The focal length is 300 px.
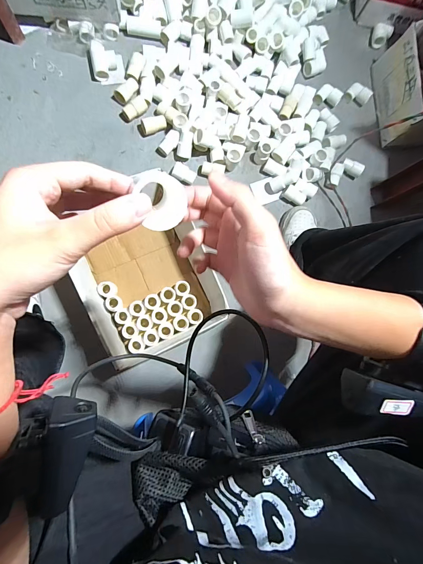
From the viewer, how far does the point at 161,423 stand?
312 mm

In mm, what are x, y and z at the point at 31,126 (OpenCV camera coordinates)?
(-367, -317, 609)

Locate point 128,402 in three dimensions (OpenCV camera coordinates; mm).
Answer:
(-166, 241, 596)

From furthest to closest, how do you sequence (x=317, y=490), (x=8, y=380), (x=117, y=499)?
(x=117, y=499) → (x=317, y=490) → (x=8, y=380)

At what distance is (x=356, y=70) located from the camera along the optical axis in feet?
2.311

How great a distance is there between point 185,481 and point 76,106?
702 millimetres

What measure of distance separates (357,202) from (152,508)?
694 millimetres

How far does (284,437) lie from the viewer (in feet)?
1.024

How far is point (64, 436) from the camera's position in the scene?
0.188 meters

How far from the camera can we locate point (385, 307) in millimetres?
203

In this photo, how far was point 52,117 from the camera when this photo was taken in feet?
2.026

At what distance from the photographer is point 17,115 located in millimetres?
604

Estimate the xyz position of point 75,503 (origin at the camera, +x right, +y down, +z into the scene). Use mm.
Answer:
(-107, 174, 235)

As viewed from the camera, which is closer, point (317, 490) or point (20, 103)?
point (317, 490)

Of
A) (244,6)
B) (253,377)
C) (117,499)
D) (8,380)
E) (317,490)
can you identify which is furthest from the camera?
(244,6)

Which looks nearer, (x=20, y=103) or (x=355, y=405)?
(x=355, y=405)

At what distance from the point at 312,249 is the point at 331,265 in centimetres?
10.1

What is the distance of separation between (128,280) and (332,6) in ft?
2.548

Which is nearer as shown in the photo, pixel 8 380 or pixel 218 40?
pixel 8 380

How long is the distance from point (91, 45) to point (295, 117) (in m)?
0.451

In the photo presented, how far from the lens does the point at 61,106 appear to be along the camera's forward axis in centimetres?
62.1

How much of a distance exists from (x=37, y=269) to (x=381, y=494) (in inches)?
9.62

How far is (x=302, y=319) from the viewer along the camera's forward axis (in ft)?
0.653
